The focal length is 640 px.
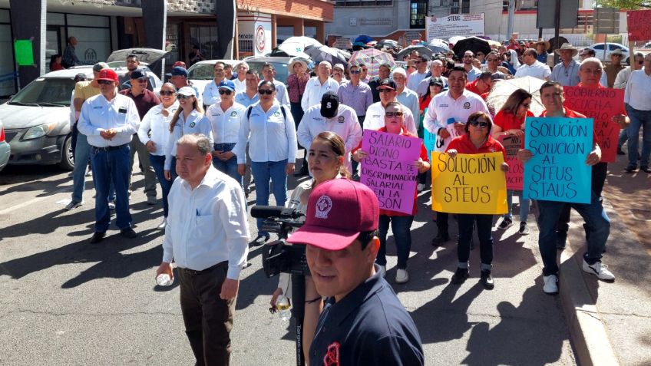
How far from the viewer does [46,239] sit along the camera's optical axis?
8109 mm

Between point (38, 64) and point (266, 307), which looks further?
point (38, 64)

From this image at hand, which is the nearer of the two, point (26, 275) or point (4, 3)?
point (26, 275)

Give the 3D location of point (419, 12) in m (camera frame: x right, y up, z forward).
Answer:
(10.08, 18.27, 68.50)

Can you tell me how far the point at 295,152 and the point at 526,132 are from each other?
272cm

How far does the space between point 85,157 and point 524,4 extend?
68.5m

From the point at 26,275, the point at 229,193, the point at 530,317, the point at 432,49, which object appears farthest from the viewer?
the point at 432,49

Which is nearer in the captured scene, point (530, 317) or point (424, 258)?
point (530, 317)

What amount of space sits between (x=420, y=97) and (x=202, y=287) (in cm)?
819

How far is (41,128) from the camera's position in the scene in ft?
38.2

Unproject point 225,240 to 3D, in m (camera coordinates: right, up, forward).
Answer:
(-0.68, -0.39, 4.32)

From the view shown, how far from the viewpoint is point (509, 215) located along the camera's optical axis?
27.8 ft

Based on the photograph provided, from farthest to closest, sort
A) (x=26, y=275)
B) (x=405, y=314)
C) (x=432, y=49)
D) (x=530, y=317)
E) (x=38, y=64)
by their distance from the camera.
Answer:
(x=432, y=49) → (x=38, y=64) → (x=26, y=275) → (x=530, y=317) → (x=405, y=314)

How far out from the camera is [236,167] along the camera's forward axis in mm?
8289

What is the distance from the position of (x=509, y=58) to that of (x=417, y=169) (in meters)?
17.0

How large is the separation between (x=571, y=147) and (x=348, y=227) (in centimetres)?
464

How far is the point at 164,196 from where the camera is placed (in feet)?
27.2

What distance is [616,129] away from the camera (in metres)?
7.20

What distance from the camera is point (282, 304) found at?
3.56m

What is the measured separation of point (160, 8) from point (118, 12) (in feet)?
12.7

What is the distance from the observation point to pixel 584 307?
18.0ft

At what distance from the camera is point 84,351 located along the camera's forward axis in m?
5.10

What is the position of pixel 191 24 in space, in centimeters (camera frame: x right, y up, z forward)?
(-717, 847, 3422)
